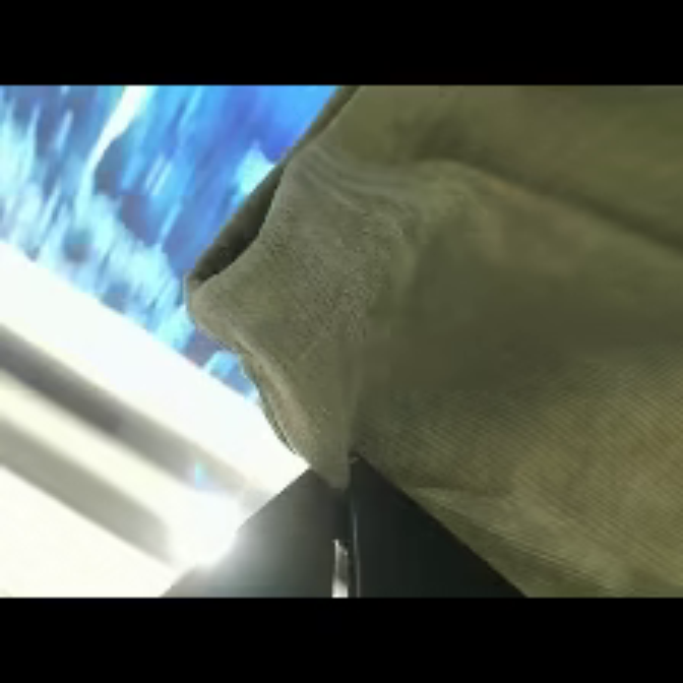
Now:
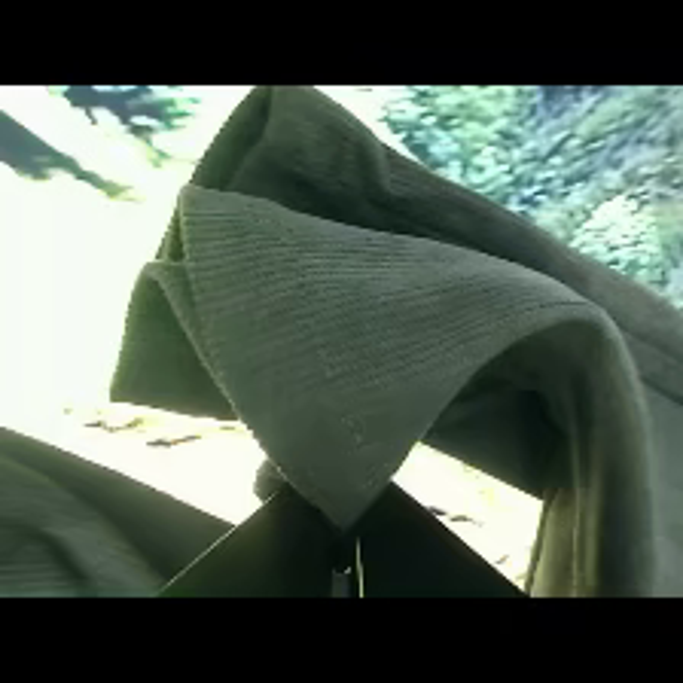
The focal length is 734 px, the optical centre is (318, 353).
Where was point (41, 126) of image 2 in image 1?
out of view
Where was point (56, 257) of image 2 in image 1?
out of view
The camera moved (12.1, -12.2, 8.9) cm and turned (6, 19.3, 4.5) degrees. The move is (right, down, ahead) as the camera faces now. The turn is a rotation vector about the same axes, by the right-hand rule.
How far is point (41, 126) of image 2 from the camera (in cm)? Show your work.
In image 1: out of view, so can't triangulate
Depth ≈ 18.0 cm
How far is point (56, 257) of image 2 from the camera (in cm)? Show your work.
In image 1: out of view, so can't triangulate
Depth ≈ 18.4 cm
